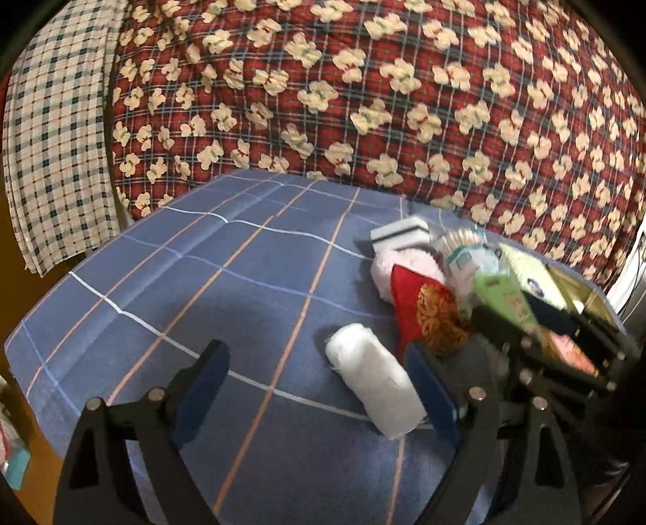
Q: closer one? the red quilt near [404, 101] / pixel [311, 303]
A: pixel [311, 303]
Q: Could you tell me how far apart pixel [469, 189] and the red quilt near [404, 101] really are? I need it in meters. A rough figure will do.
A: approx. 0.23 m
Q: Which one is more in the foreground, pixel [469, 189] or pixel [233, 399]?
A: pixel [233, 399]
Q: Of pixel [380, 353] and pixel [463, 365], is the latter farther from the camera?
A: yes
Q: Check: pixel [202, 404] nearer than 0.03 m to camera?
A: no
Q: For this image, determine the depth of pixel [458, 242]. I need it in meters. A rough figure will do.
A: approx. 0.22 m
